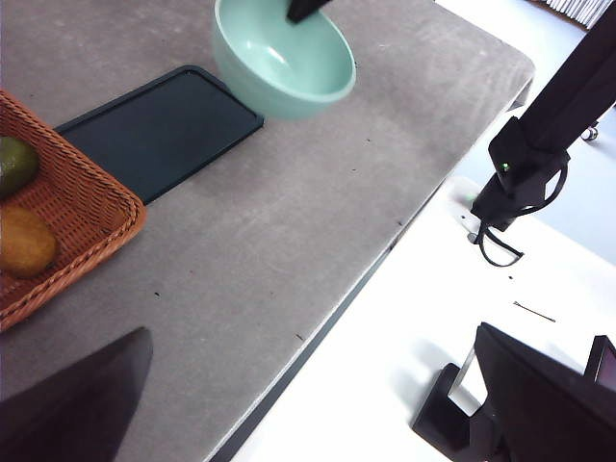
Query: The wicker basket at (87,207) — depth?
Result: From the lens, the wicker basket at (87,207) is about 48 centimeters away.
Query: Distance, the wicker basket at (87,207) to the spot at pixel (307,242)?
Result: distance from the wicker basket at (87,207) to the spot at pixel (307,242) is roughly 25 centimeters
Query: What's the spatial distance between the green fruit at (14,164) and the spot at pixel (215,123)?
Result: Measured point to point, the green fruit at (14,164) and the spot at pixel (215,123) are 25 centimeters apart.
